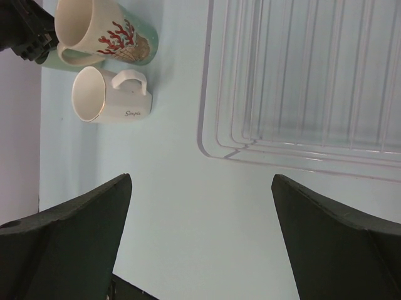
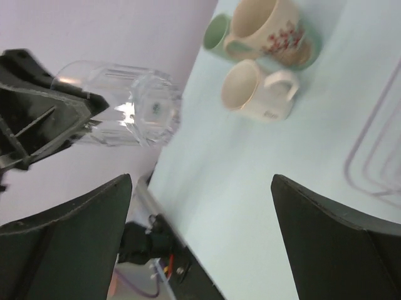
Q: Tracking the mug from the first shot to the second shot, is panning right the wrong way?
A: no
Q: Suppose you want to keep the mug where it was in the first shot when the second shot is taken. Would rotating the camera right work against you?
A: no
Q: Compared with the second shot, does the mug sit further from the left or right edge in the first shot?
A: right
